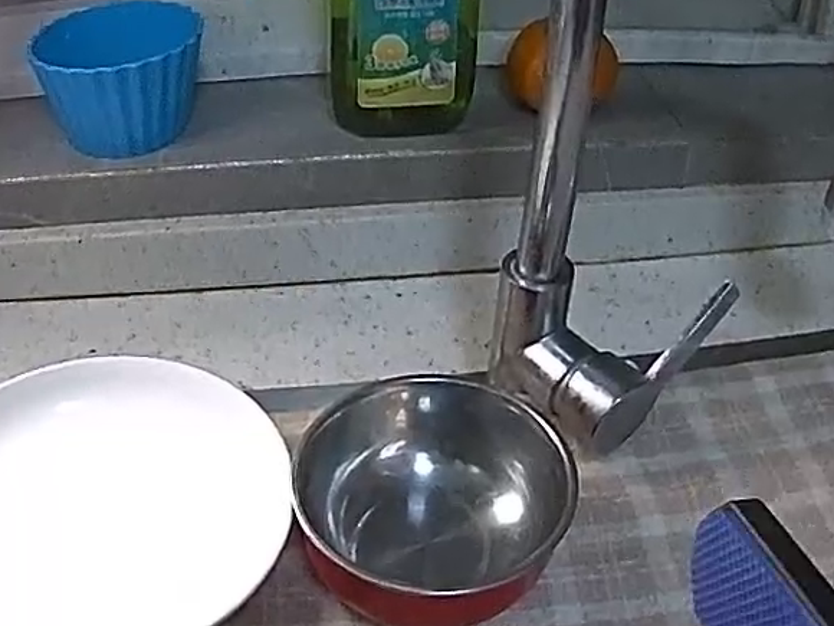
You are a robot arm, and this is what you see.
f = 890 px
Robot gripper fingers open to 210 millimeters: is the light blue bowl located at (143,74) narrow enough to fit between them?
yes

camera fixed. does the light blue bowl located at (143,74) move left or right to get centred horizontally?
right

